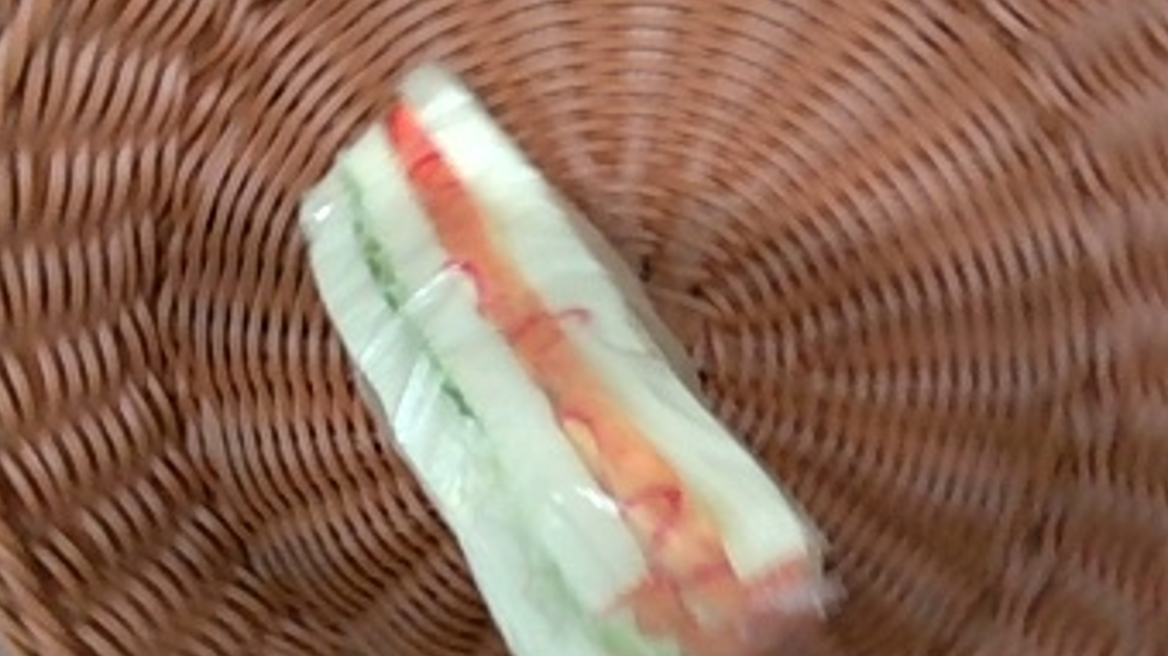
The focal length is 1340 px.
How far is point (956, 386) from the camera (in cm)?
31.2
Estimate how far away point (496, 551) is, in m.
0.215
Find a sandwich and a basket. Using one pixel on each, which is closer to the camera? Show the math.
Sandwich: pixel (554, 431), depth ≈ 22.0 cm
Basket: pixel (1070, 39), depth ≈ 28.2 cm
Compare the depths: 22.0 < 28.2
Closer to the camera: sandwich
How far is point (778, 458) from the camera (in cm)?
31.7
